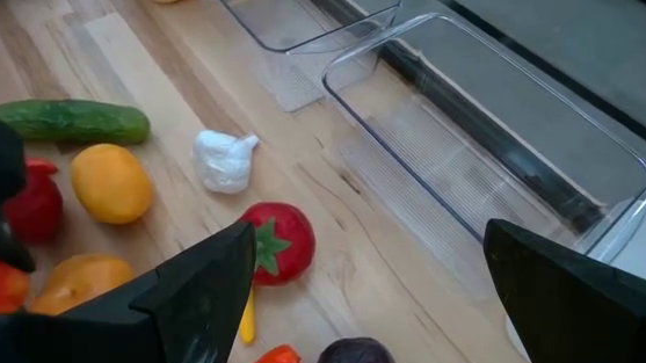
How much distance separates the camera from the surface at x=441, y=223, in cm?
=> approx. 35.6 centimetres
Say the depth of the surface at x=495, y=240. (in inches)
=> approx. 3.9 inches
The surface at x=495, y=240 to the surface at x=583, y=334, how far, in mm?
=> approx. 33 millimetres
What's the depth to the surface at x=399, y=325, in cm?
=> approx. 31.0 centimetres
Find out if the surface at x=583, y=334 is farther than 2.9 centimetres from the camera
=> yes
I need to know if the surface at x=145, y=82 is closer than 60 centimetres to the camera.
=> yes
